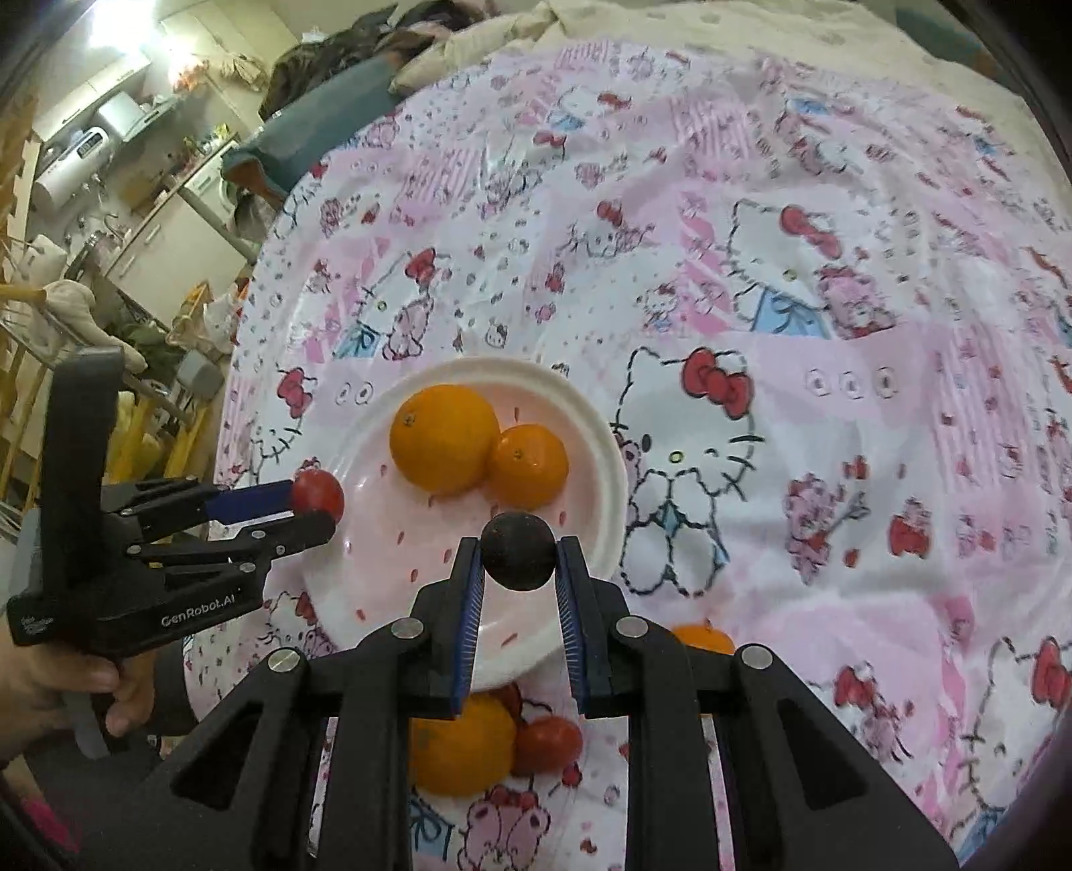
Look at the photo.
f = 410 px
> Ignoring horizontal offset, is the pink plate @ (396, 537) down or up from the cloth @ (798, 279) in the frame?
down
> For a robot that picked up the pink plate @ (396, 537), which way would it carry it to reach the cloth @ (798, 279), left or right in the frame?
right
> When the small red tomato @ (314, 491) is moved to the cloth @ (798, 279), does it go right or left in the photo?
right
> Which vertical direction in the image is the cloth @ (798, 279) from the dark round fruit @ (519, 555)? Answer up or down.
up
